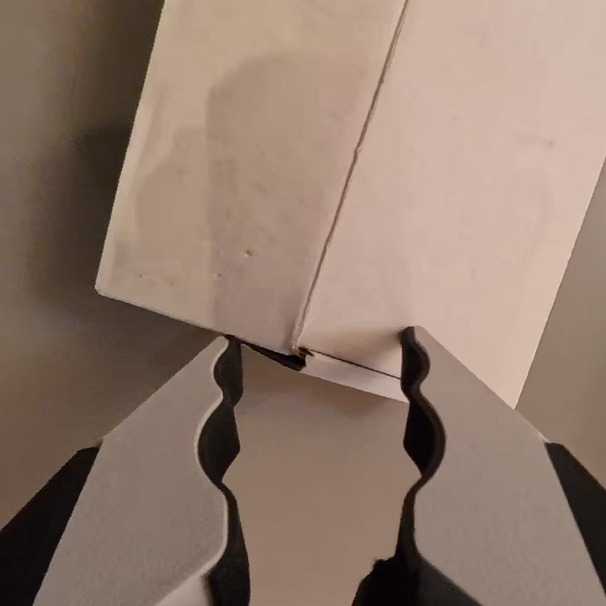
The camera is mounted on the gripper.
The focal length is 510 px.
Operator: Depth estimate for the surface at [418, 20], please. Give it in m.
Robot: It's about 0.138 meters away.
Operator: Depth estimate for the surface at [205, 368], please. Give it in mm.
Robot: 113 millimeters from the camera.
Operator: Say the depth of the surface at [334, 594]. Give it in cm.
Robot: Estimated at 22.3 centimeters.
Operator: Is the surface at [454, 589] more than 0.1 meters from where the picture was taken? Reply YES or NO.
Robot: NO
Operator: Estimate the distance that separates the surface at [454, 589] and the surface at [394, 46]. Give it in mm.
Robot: About 123 millimeters.
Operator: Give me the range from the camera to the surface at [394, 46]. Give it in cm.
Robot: About 13.6 centimeters.
